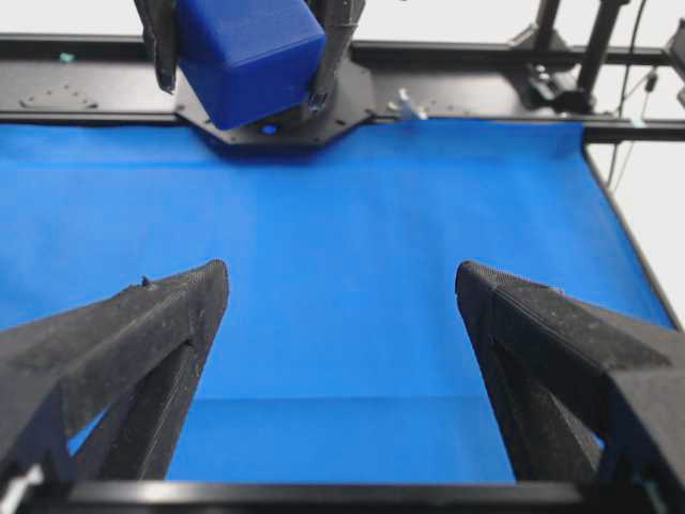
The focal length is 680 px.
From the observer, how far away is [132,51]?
782 millimetres

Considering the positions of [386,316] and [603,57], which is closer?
[386,316]

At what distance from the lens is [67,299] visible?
511 millimetres

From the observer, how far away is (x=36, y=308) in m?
0.502

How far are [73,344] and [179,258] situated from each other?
1.482 feet

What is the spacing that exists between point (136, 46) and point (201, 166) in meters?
0.236

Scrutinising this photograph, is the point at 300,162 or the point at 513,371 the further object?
the point at 300,162

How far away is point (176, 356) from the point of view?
142mm

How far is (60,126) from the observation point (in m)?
0.662

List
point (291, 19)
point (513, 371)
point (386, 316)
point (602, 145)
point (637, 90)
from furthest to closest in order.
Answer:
point (637, 90)
point (602, 145)
point (386, 316)
point (291, 19)
point (513, 371)

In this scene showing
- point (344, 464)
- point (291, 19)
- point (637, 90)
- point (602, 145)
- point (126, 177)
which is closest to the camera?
point (291, 19)

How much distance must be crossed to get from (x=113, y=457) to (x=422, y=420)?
0.346m

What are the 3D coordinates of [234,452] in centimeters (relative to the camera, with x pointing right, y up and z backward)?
(-6.0, -12.5, -42.5)

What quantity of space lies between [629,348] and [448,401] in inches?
14.73

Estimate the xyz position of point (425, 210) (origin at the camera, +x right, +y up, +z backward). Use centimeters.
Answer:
(8.4, 3.7, -60.6)

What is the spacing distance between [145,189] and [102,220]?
51mm

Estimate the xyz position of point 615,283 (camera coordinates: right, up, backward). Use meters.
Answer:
(0.231, -0.025, -0.551)

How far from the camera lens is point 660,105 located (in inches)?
30.09

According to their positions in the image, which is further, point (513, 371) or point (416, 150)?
point (416, 150)

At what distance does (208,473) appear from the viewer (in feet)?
1.357

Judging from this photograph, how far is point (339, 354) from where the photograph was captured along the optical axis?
0.485 meters

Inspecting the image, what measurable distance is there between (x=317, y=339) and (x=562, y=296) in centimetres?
37.3

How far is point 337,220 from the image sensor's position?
1.938 feet
